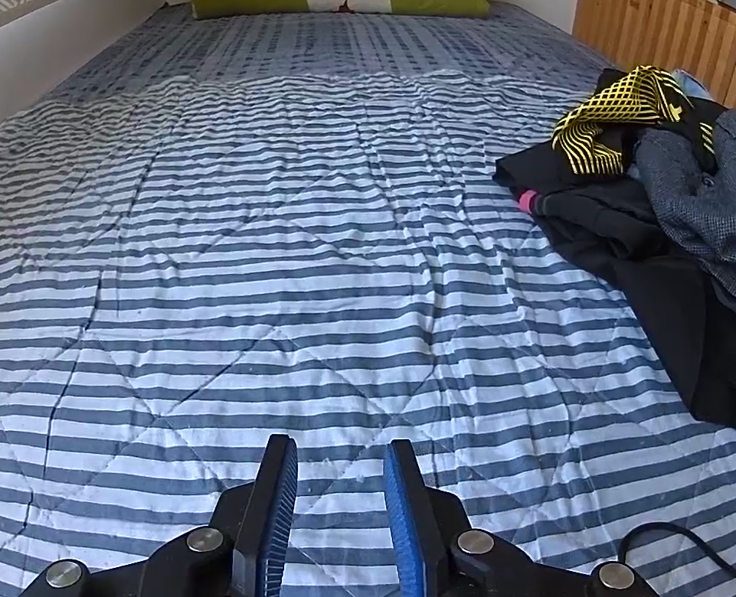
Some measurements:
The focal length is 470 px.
Query: what is distance of the striped bed @ (223, 264) to the camera
Result: roughly 36.9 cm
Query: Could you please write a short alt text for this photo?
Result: A robot gripper faces a bed with a striped cover and a pile of clothes on the right.
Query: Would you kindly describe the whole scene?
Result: The view looks along a bed with a quilted blue-grey and white striped cover, with a green pillow or cushion partly visible at the far end. A heap of dark clothing, including a black and yellow patterned item, lies on the right side near a wooden panel. Two black gripper fingers with blue inner pads reach in from the bottom, and a black cable is in the lower right corner.
Query: What's the distance from my viewpoint to the spot at (145, 372)?
Result: roughly 29.4 cm
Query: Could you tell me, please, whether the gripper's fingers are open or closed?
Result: Open, with nothing between them.
Query: distance from the spot at (561, 513) to the striped bed @ (223, 264)?
Result: roughly 30.5 cm
Query: What's the depth of the spot at (318, 317) in this frame?
Result: roughly 33.3 cm
